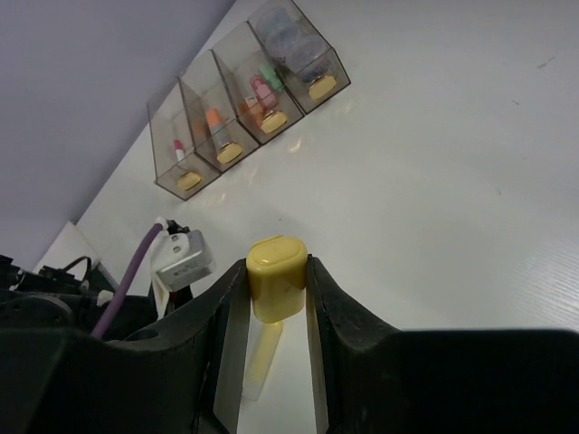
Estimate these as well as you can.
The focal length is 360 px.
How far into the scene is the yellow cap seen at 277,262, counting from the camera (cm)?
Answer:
The yellow cap seen at 277,262 appears at a camera distance of 13.2 centimeters.
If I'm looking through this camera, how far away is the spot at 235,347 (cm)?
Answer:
From the viewpoint of this photo, the spot at 235,347 is 10.0 centimeters away.
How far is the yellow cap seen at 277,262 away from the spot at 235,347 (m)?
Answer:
In the real scene, the yellow cap seen at 277,262 and the spot at 235,347 are separated by 0.040 meters, point to point.
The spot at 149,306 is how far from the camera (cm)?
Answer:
Measured from the camera, the spot at 149,306 is 31.4 centimeters away.
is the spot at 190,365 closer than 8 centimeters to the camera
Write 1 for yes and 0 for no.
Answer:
1
